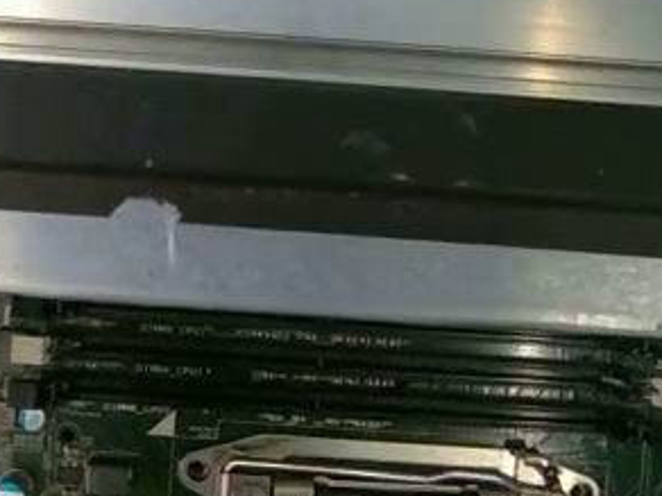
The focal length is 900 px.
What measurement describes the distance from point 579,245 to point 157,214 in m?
0.034

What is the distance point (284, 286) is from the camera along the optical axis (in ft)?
0.238

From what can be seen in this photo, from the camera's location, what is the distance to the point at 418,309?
74mm

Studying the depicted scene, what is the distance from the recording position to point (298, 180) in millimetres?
71

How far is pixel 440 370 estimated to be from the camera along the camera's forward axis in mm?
228

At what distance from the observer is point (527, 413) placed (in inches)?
9.10

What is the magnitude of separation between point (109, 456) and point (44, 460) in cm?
1.6

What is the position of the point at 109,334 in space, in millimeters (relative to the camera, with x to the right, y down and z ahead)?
(-53, 21, 213)

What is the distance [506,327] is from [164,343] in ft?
0.496

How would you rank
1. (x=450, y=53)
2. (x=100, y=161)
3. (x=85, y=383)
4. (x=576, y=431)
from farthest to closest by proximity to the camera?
(x=450, y=53) > (x=576, y=431) > (x=85, y=383) > (x=100, y=161)

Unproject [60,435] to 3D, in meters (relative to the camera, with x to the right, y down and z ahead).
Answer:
(-0.066, 0.046, 0.214)

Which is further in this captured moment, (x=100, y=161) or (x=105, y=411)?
(x=105, y=411)

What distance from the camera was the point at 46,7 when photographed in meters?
0.236

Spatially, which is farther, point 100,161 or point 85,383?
point 85,383

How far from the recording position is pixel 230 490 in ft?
0.714

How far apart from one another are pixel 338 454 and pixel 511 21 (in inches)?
5.05

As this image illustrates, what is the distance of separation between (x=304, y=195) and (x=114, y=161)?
1.5 cm

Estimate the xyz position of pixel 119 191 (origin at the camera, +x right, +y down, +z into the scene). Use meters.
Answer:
(-0.017, -0.004, 0.070)

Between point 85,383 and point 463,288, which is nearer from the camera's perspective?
point 463,288

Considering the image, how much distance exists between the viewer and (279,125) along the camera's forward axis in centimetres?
7.0

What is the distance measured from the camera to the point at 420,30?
0.838 feet

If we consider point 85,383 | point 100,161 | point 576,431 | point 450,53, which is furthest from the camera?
point 450,53
